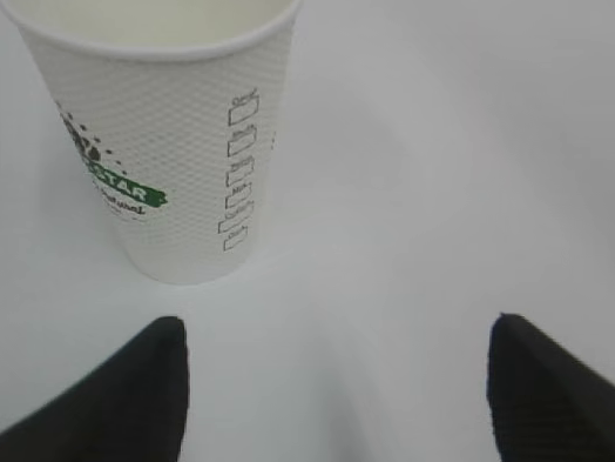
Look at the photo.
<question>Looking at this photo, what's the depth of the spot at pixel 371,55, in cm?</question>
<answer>Its depth is about 36.7cm.</answer>
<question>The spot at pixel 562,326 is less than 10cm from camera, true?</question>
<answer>no</answer>
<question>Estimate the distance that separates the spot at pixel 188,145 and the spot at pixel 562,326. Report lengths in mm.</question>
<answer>My estimate is 166mm.</answer>
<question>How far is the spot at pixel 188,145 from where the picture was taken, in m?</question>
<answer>It's roughly 0.177m from the lens.</answer>
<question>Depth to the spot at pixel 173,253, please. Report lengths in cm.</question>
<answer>I'd say 22.6cm.</answer>
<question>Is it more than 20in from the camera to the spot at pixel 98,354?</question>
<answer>no</answer>
